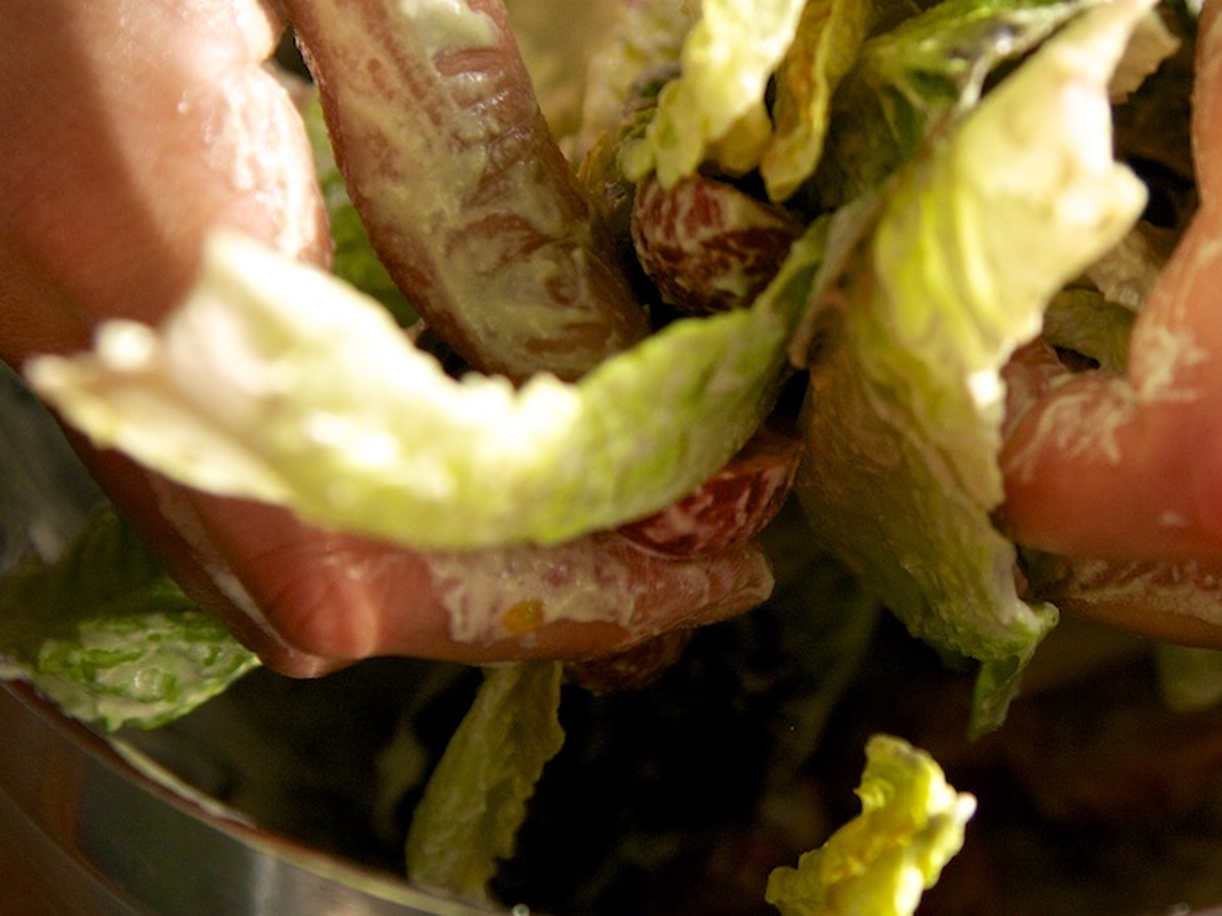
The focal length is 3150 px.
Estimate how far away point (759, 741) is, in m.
0.547
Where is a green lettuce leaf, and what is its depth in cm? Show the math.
Position in the image: (412, 419)
Edge pixels: (38, 394), (759, 419)
Apparent span = sqrt((759 - 38)^2 + (419 - 394)^2) = 721 px
Actual span: about 8.5 cm
Depth = focal length * actual span / apparent span = 3150 * 8.5 / 721 = 37.1 cm
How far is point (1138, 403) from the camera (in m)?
0.410
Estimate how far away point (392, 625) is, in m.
0.429
